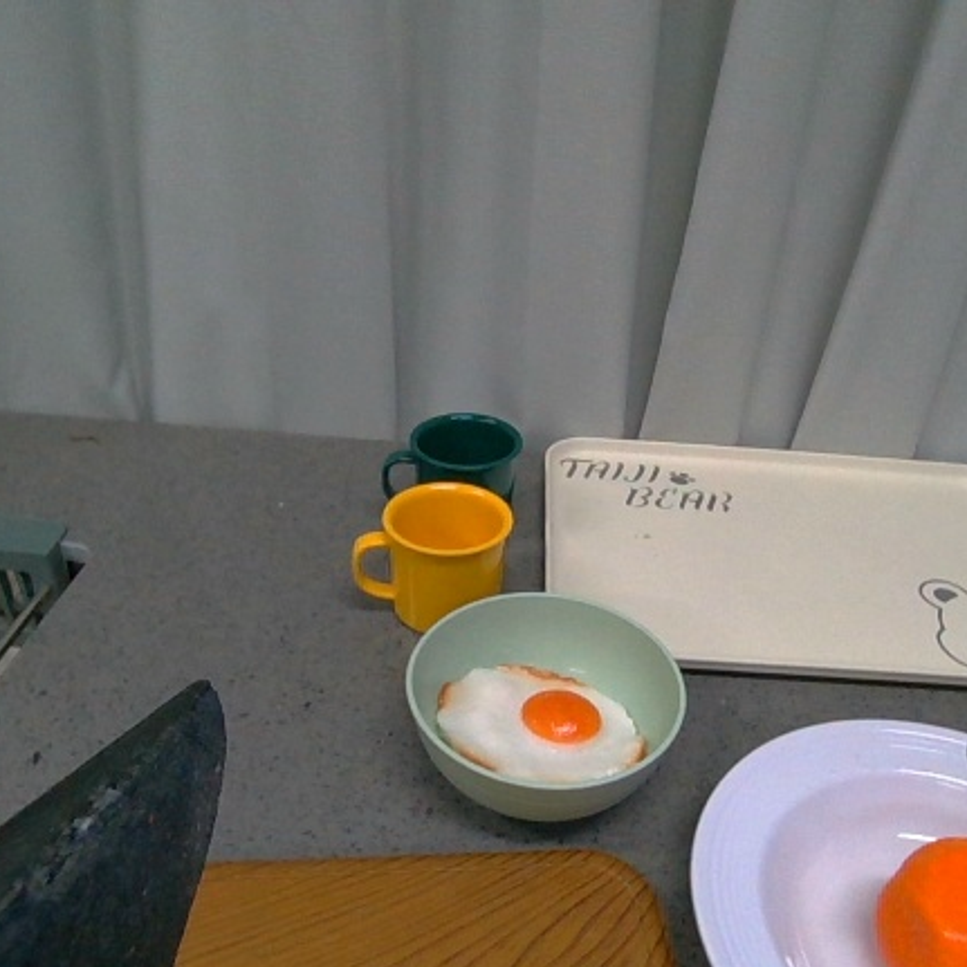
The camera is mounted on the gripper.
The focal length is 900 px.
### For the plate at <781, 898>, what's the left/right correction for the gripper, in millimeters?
Approximately 108 millimeters to the right.

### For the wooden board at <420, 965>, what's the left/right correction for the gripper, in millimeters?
Approximately 45 millimeters to the left.

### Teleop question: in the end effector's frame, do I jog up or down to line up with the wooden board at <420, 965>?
Move down.

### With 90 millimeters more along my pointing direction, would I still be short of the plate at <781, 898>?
yes

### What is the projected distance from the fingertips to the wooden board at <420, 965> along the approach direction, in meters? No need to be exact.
I'd say 0.15 meters.

